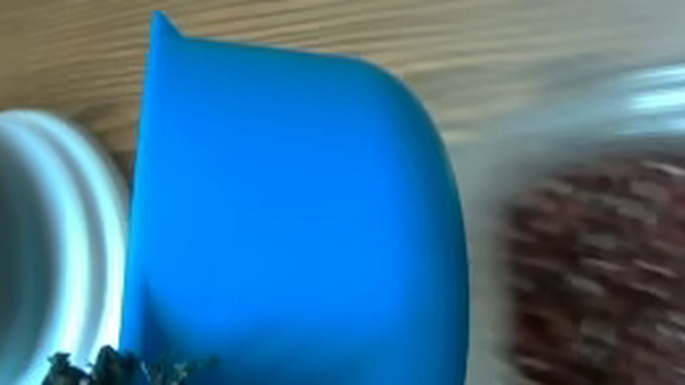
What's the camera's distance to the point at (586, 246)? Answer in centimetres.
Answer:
Around 26.6 cm.
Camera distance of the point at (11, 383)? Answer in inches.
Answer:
Around 13.3 in.
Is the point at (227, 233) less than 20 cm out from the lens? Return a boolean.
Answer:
True
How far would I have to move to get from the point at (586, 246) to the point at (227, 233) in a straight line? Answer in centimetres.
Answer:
Around 18.0 cm.
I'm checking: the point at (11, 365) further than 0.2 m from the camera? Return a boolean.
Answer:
True
